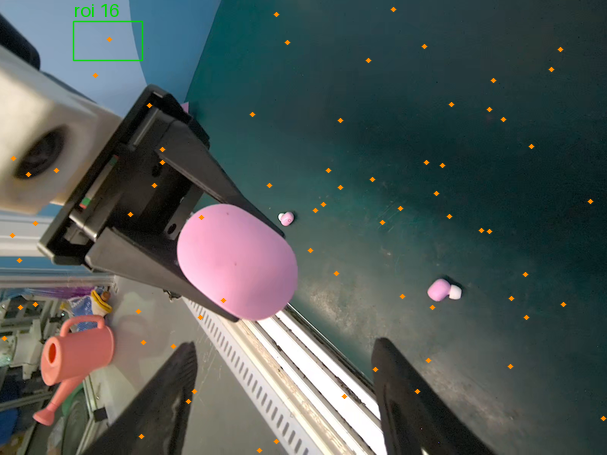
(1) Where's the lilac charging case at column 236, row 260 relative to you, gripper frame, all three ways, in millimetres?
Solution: Left: 15 mm, up: 21 mm and forward: 23 mm
